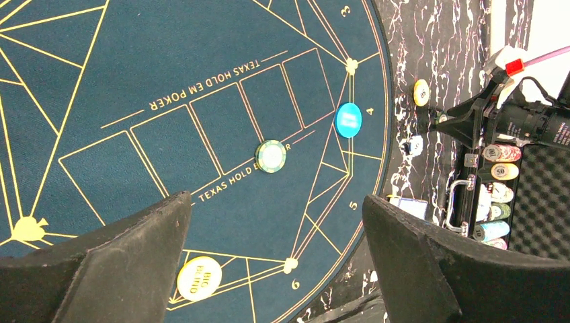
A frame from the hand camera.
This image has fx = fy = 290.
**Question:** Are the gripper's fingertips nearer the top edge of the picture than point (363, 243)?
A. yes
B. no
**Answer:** A. yes

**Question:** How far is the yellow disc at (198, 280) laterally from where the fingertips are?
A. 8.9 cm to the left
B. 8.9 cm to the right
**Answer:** A. 8.9 cm to the left

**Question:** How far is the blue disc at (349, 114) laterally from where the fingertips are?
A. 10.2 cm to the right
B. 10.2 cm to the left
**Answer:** A. 10.2 cm to the right

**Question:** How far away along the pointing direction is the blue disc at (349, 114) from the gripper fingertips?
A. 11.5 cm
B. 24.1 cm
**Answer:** B. 24.1 cm

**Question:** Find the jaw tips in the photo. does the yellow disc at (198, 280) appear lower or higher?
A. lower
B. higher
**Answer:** A. lower

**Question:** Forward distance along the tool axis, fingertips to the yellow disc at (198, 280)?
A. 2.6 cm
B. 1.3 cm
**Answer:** A. 2.6 cm

